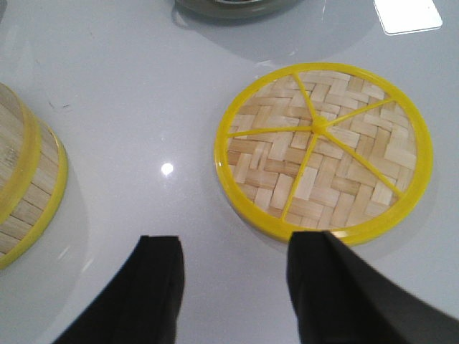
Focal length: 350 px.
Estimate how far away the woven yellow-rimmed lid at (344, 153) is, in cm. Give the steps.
Actual span ≈ 21.6 cm
Opposite edges: (214, 146), (431, 158)
Apparent span = √((431 - 214)² + (158 - 146)²) = 217 px
Depth = focal length × actual span / apparent span = 350 × 21.6 / 217 = 34.8 cm
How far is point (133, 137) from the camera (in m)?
0.43
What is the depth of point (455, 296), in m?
0.31
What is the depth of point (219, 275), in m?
0.34
